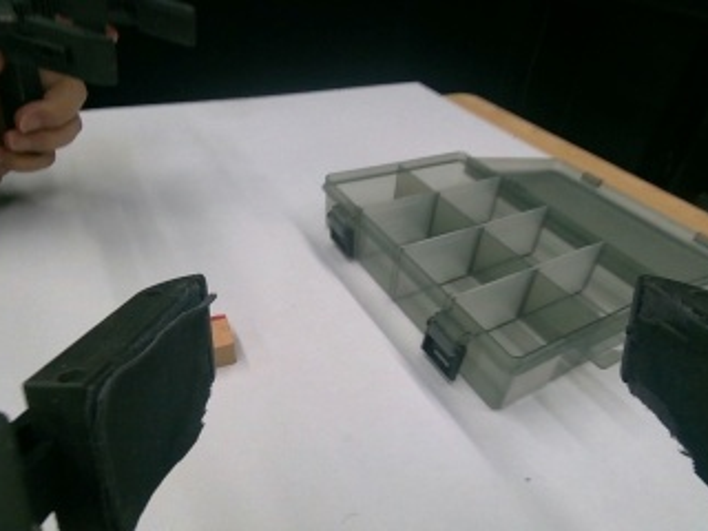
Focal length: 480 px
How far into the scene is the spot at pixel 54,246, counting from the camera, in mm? 327 millimetres
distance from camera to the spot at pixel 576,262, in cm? 29.6 centimetres
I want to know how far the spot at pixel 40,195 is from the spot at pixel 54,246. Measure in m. 0.074 metres
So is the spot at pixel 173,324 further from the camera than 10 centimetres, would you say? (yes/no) no
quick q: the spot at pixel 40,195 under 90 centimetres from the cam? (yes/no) yes
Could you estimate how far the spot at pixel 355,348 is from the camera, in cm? 27.2 centimetres
